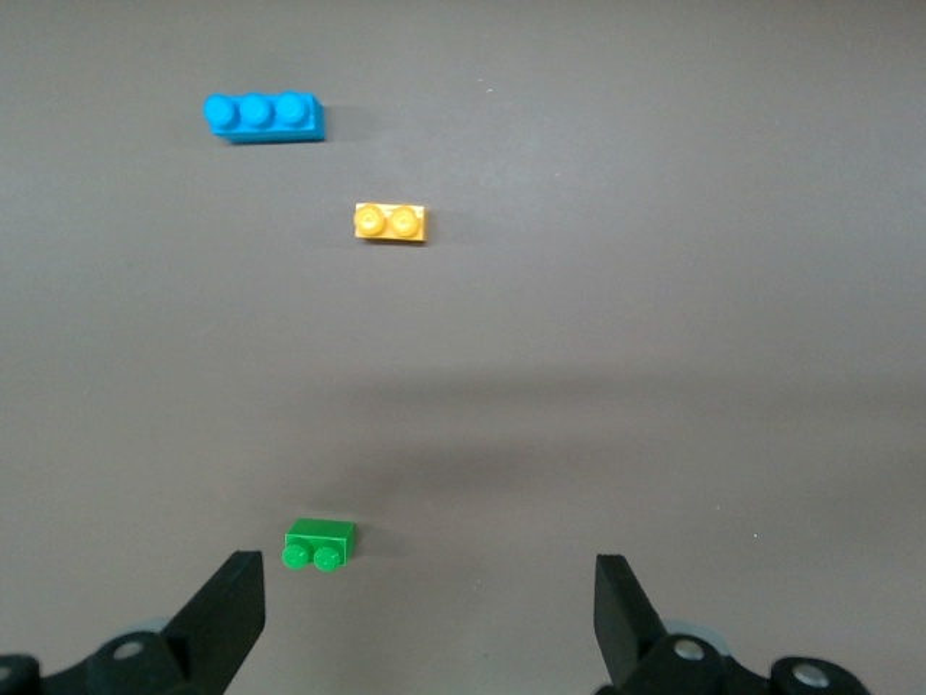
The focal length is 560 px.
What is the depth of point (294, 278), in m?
0.558
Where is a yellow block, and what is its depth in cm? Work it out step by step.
Location: (378, 220)
Endpoints: (354, 220), (425, 224)
Apparent size = √((425 - 354)² + (224 - 220)²) = 71 px
True size ≈ 6.3 cm
Distance = focal length × true size / apparent size = 560 × 6.3 / 71 = 49.7 cm
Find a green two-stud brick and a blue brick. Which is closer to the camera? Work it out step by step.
Green two-stud brick: pixel (320, 542), depth ≈ 56.4 cm
Blue brick: pixel (291, 116), depth ≈ 48.3 cm
Compare the depths: 48.3 < 56.4
Answer: blue brick
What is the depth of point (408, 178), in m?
0.542
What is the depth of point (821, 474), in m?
0.591
